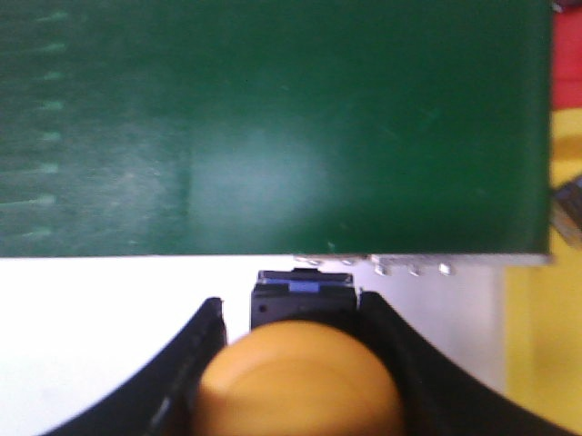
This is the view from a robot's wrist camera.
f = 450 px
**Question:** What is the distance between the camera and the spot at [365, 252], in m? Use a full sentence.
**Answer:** The distance from the camera to the spot at [365, 252] is 0.199 meters.

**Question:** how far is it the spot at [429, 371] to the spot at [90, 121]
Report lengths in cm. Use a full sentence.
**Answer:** distance from the spot at [429, 371] to the spot at [90, 121] is roughly 19.4 centimeters

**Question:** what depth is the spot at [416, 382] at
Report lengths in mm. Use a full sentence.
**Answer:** From where the picture was taken, the spot at [416, 382] is about 74 millimeters away.

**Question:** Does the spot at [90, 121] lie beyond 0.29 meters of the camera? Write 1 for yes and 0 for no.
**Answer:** 0

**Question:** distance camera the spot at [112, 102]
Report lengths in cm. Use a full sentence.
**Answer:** The spot at [112, 102] lies at roughly 21.4 centimeters from the camera.

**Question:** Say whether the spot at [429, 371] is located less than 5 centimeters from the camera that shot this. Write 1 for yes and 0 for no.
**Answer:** 0

